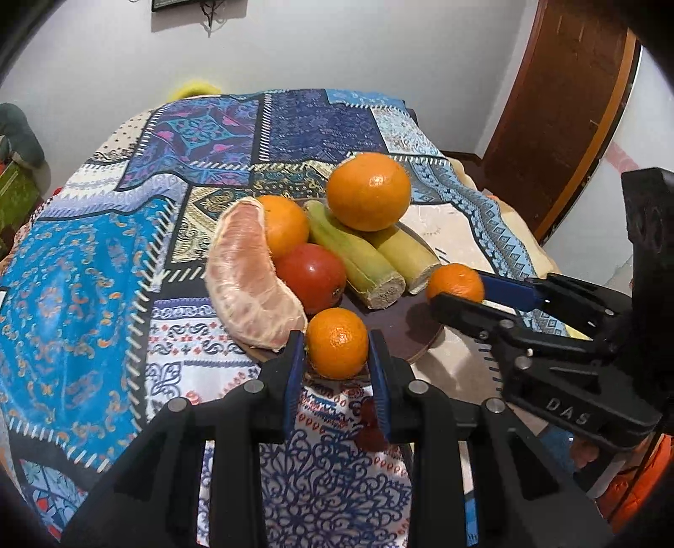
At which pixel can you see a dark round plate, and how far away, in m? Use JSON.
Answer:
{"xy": [414, 333], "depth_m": 0.175}

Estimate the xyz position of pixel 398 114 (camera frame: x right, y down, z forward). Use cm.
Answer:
(12.0, -31.0, 43.4)

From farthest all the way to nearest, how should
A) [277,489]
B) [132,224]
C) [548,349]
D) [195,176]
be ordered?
[195,176] > [132,224] > [277,489] > [548,349]

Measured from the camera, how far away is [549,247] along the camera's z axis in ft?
3.282

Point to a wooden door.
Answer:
[560,106]

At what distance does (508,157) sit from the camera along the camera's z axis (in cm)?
154.7

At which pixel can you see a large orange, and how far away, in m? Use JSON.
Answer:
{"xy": [368, 192], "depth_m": 0.177}

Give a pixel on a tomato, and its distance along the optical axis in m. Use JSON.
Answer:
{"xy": [312, 276], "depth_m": 0.159}

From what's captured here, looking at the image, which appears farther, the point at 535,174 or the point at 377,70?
the point at 535,174

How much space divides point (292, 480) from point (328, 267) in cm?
13.8

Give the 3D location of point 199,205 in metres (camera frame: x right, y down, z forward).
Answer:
(-0.151, -0.073, 0.247)

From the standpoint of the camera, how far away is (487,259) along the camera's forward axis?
261mm

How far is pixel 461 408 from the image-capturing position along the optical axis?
2.65 inches

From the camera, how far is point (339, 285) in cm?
17.0

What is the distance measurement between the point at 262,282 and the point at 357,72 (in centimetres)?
136.4

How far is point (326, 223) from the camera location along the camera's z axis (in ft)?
0.681

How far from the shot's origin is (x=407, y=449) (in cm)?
13.5

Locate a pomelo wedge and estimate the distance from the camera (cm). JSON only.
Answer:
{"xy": [249, 278], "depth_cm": 14.7}

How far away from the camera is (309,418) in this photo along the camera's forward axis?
14.3cm

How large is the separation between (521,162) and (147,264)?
2.155 metres

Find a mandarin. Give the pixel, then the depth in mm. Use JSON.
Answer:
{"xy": [337, 342], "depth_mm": 104}

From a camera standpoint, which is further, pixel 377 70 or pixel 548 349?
pixel 377 70

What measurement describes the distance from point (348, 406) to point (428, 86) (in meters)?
1.714
